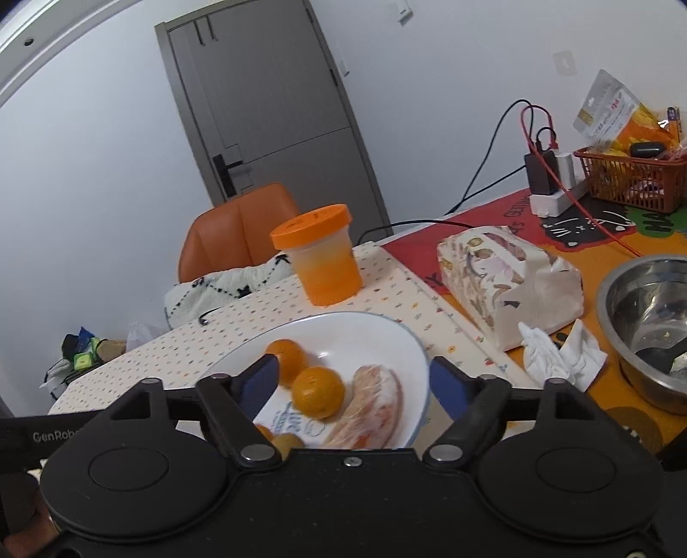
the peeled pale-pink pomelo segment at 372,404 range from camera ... 18.7 cm
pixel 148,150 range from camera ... 134.7 cm
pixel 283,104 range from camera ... 147.9 cm
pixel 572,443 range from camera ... 5.1 cm
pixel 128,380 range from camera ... 39.0 cm
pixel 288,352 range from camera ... 25.3 cm
